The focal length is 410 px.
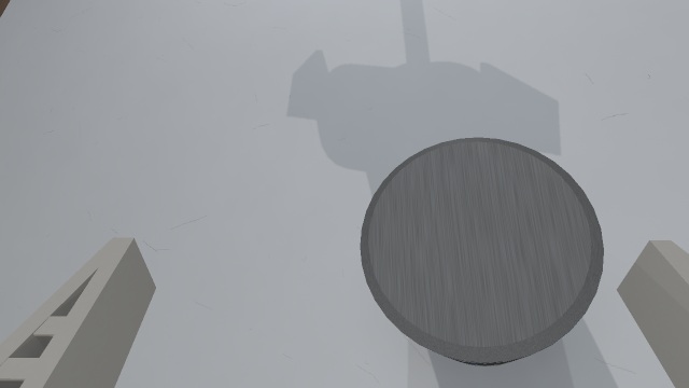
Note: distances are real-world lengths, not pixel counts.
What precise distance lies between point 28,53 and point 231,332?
1.420ft

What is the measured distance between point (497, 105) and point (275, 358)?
0.21m

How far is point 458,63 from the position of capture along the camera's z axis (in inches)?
11.22

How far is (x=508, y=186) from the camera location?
13.0 cm

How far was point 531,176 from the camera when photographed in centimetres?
12.9

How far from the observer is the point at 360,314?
239 mm

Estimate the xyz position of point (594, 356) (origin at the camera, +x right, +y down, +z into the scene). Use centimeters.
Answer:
(12.1, 7.8, 19.7)

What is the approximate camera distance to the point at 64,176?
0.36 m

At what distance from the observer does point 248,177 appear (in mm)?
302

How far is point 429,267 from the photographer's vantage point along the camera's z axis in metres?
0.13

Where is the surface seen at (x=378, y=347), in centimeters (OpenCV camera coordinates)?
(1.9, 8.6, 22.9)

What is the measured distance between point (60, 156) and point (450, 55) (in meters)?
0.35

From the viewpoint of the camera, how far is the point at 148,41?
0.41m

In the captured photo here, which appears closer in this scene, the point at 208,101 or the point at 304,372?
the point at 304,372

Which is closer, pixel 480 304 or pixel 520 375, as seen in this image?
pixel 480 304

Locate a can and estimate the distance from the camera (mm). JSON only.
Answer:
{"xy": [481, 250], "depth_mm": 125}

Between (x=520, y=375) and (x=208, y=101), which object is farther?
(x=208, y=101)

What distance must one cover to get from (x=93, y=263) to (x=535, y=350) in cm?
11.1
